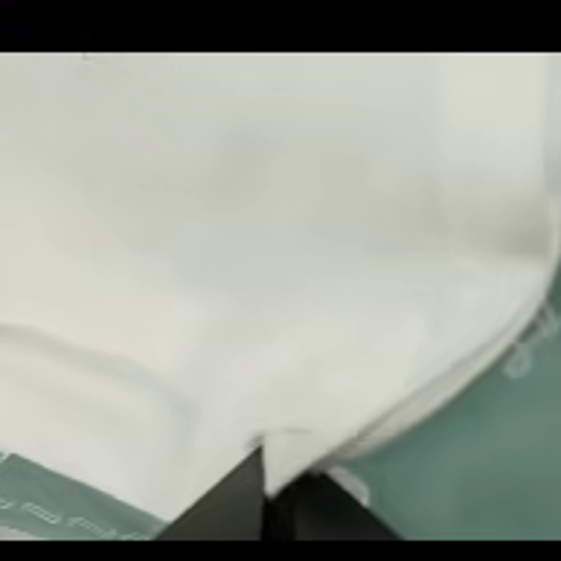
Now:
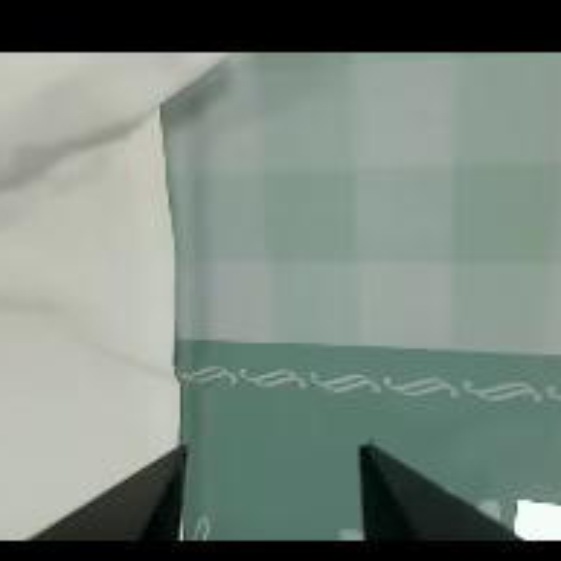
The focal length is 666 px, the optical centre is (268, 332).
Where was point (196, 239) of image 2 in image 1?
out of view
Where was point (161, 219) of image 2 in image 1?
out of view
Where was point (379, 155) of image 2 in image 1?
out of view
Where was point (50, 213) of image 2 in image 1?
out of view
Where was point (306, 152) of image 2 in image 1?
out of view
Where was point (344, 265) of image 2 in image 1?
out of view
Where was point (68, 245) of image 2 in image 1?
out of view
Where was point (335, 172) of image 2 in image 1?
out of view
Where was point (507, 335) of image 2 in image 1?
out of view
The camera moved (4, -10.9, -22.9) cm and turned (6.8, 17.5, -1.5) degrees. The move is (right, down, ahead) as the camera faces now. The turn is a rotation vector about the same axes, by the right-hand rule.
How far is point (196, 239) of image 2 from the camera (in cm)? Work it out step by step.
Match in image 1: out of view, so can't triangulate
Depth ~ 32.3 cm
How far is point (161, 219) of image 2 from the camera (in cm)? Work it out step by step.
Match in image 1: out of view, so can't triangulate
Depth ~ 32.3 cm
